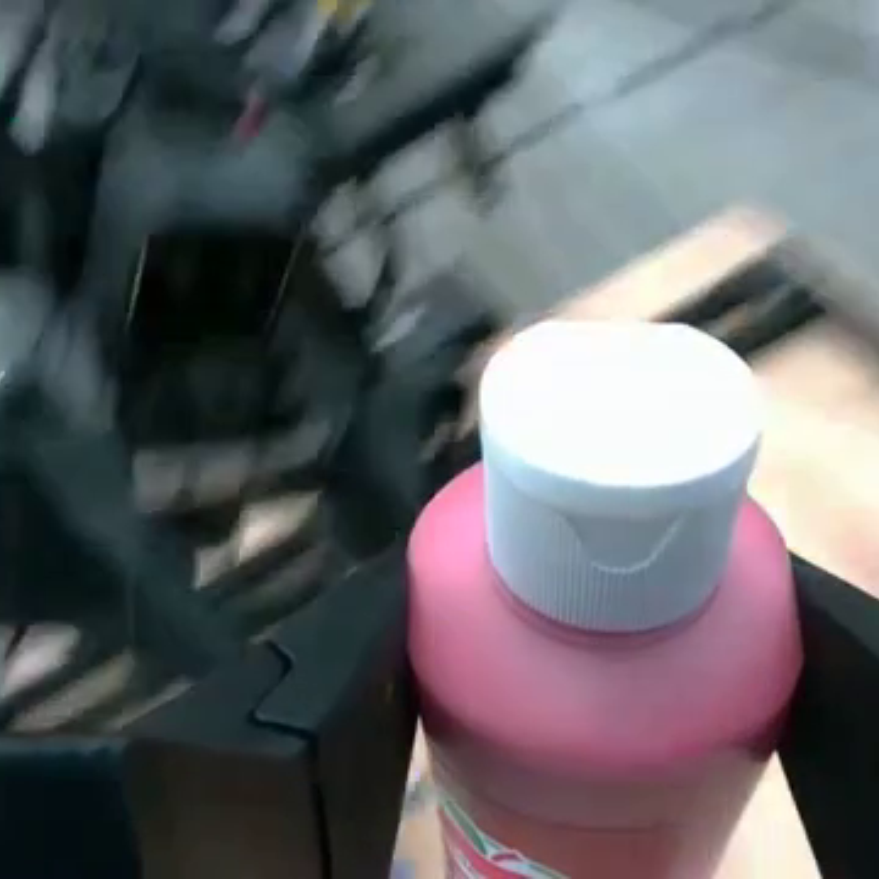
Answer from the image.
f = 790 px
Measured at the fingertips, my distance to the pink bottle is 1.1 inches.
